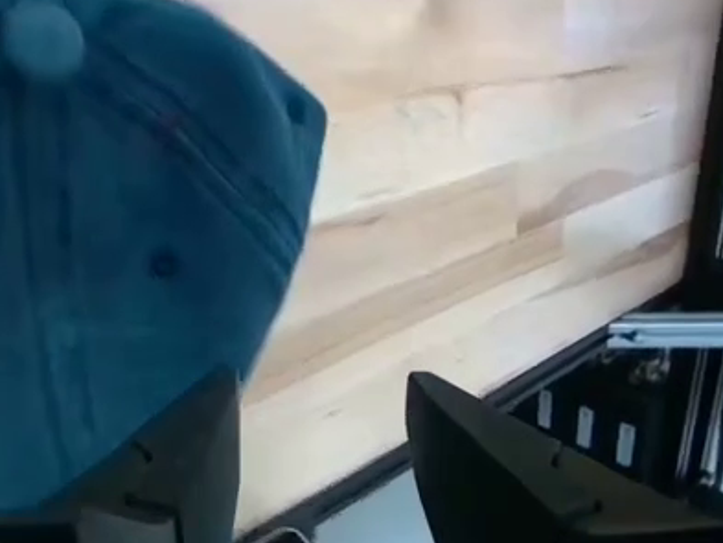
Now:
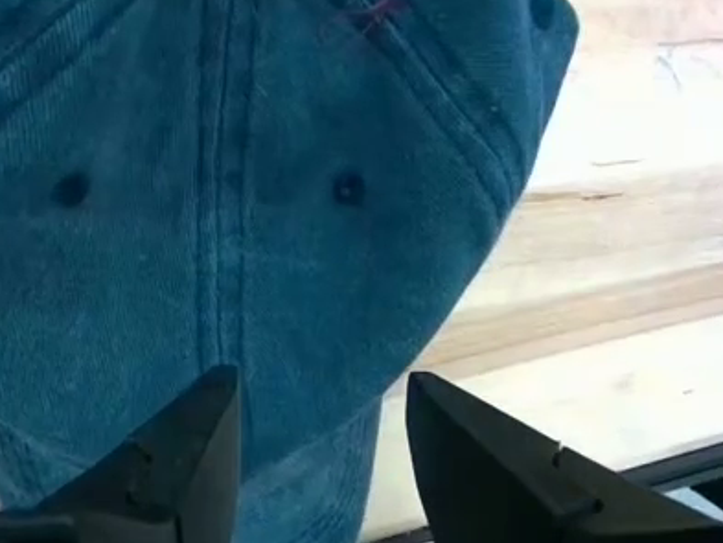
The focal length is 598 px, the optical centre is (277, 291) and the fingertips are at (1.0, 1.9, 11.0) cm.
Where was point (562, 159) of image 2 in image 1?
[336, 194]
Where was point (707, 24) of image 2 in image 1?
[428, 78]
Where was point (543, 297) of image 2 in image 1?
[343, 306]
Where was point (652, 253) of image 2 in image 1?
[415, 257]
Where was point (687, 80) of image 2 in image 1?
[419, 122]
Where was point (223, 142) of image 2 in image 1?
[49, 243]
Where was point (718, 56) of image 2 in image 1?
[439, 102]
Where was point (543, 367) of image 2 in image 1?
[355, 360]
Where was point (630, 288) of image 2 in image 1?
[405, 287]
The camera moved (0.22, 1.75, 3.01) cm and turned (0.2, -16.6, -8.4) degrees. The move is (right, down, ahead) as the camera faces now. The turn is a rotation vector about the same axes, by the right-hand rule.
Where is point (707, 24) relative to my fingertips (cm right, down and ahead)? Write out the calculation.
Same point in image 1: (428, 78)
Lens distortion: small
Without the rotation = (428, 78) rotated by (-0.2, 16.6, 8.4) degrees = (668, 93)
Shift in y = 93 - 24 = 69 px
Pixels from centre = 93 - 291 = -198 px
Depth = (focal length · move down - pixels from centre · move ahead) / shift = (598 · 1.75 - (-198) · 3.01) / 69 = (1046.5 - (-595.98)) / 69 = 1642.48 / 69 = 23.8 cm
Right of the camera ≈ 17.4 cm
Down from the camera ≈ -10.8 cm
From the fingertips = (right, down, depth) - fingertips = (17.4, -10.8, 23.8) - (1.0, 1.9, 11.0) = (16.4, -12.7, 12.8) cm
Between the fingers? no
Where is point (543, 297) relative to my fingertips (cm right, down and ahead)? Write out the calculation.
Same point in image 1: (343, 306)
Lens distortion: small
Without the rotation = (343, 306) rotated by (-0.2, 16.6, 8.4) degrees = (526, 333)
Shift in y = 333 - 297 = 36 px
Pixels from centre = 333 - 291 = 42 px
Depth = (focal length · move down - pixels from centre · move ahead) / shift = (598 · 1.75 - 42 · 3.01) / 36 = (1046.5 - 126.42) / 36 = 920.08 / 36 = 25.6 cm
Right of the camera = (x - centre x) · depth / focal length = (543 - 277) · 25.6 / 598 = 11.4 cm
Down from the camera = (y - centre y) · depth / focal length = (297 - 291) · 25.6 / 598 = 0.3 cm
From the fingertips = (right, down, depth) - fingertips = (11.4, 0.3, 25.6) - (1.0, 1.9, 11.0) = (10.4, -1.6, 14.6) cm
Between the fingers? no
